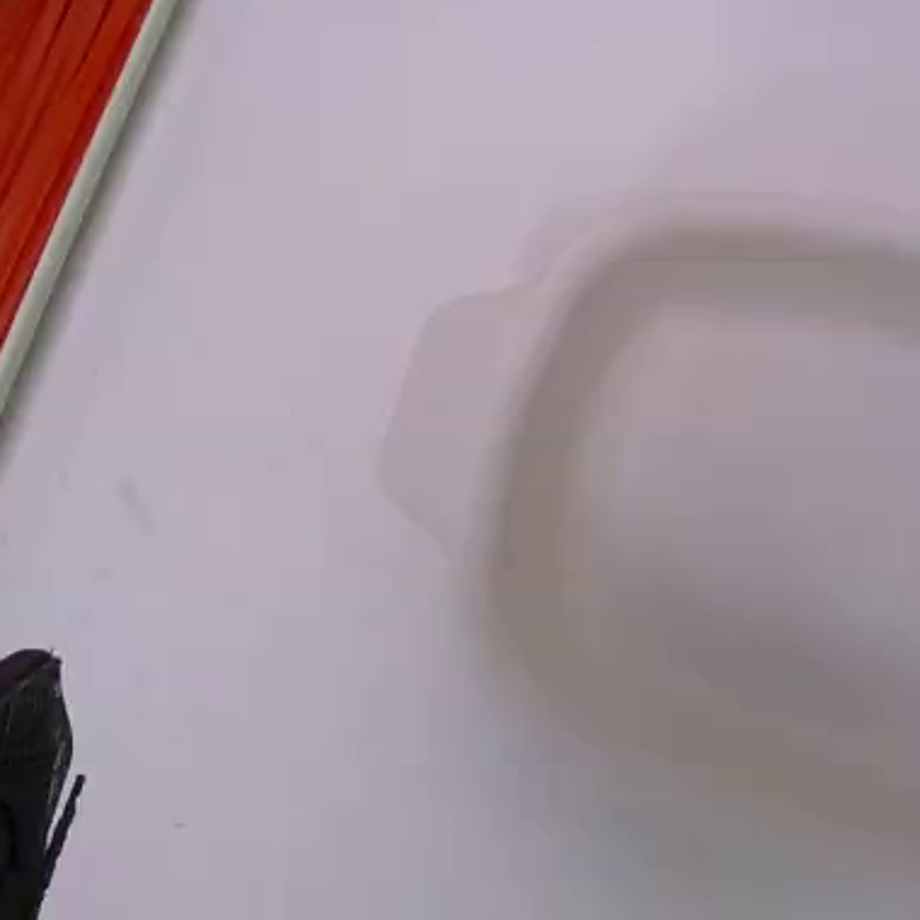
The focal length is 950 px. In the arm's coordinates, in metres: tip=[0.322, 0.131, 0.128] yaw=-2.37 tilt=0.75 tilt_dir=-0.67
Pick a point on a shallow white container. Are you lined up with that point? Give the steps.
Shallow white container: pixel (473, 407)
Where the gripper would land, going straight down: (606, 655)
Offset right in the picture ~ -0.028 m
Offset up in the picture ~ 0.058 m
Picture right, in the arm's axes = (cos(yaw), sin(yaw)) = (cos(-2.37), sin(-2.37)) = (-0.717, -0.697)
Picture up, in the arm's axes = (-sin(yaw), cos(yaw)) = (0.697, -0.717)
Move = offset right * picture right + offset up * picture up = -0.028 * (-0.717, -0.697) + 0.058 * (0.697, -0.717) = (0.061, -0.022) m
Target = tip + move = (0.322, 0.131) + (0.061, -0.022) = (0.383, 0.109) m
Distance to move = sqrt(0.061**2 + (-0.022)**2) = 0.065 m
Lined up (within 0.02 m)? 0.065 >= 0.02, so no
